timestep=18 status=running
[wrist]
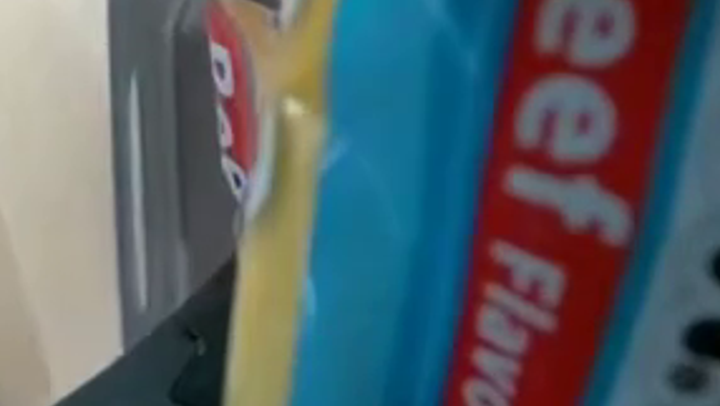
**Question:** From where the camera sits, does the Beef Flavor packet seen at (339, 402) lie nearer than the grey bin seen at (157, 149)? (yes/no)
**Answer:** Yes

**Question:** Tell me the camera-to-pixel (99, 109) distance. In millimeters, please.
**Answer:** Around 236 millimeters

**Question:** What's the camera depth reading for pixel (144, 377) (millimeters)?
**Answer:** Around 65 millimeters

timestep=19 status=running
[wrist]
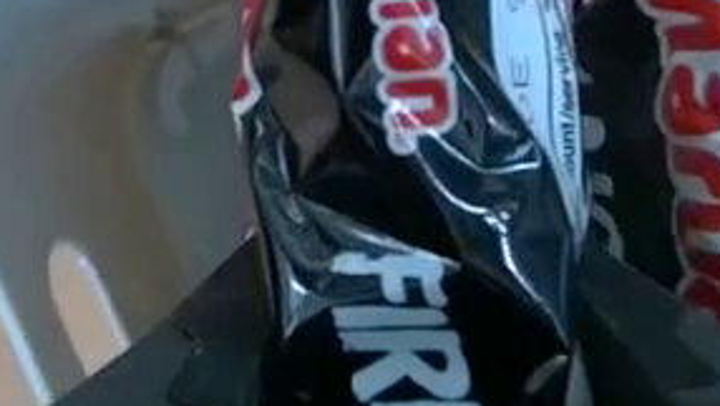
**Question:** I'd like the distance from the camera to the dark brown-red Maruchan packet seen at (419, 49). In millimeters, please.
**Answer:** Around 75 millimeters

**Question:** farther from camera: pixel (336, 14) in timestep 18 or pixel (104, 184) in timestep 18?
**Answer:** Pixel (104, 184) in timestep 18

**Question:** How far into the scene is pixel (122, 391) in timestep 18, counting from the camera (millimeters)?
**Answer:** Around 63 millimeters

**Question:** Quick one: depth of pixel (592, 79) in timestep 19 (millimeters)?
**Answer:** Around 111 millimeters

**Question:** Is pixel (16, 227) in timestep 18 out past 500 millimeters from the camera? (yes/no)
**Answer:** No

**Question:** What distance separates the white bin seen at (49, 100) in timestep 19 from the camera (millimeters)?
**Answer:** Around 170 millimeters

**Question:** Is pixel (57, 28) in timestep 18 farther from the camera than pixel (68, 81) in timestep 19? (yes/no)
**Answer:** Yes

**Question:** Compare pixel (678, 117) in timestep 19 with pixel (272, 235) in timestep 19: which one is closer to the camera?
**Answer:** Pixel (272, 235) in timestep 19

